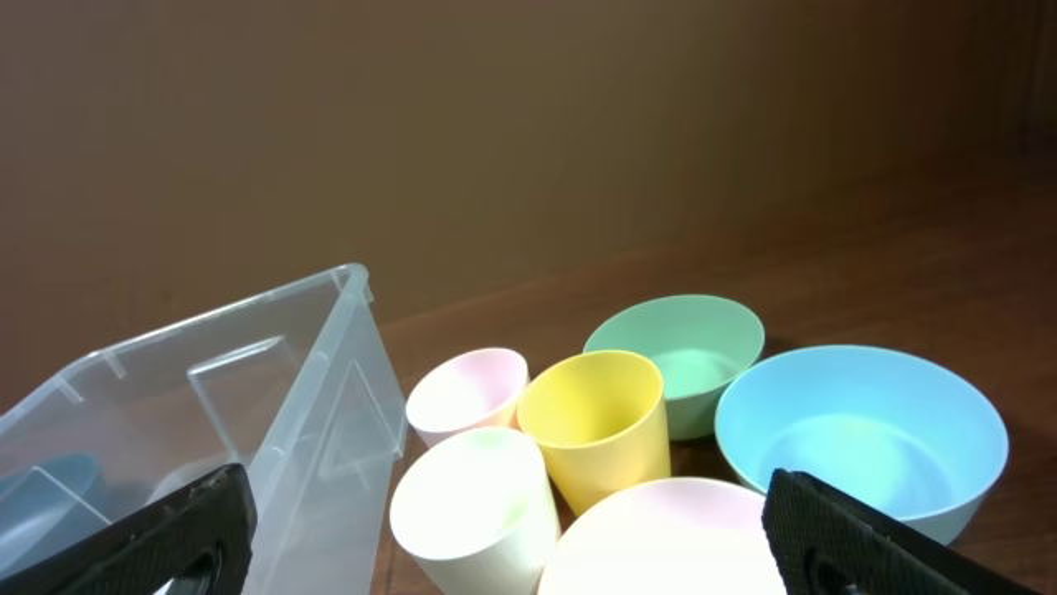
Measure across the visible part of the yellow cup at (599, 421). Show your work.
Actual span ≈ 7.8 cm
Opposite edges: (572, 358), (627, 486)
Span in pixels = √((627 - 572)² + (486 - 358)²) = 139 px
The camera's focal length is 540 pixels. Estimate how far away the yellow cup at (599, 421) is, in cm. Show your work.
Depth = focal length · actual span / span in pixels = 540 · 7.8 / 139 = 30.3 cm
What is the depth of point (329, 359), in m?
0.28
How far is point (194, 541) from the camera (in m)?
0.08
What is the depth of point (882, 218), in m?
0.50
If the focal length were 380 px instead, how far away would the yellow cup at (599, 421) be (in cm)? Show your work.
Depth = focal length · actual span / span in pixels = 380 · 7.8 / 139 = 21.3 cm
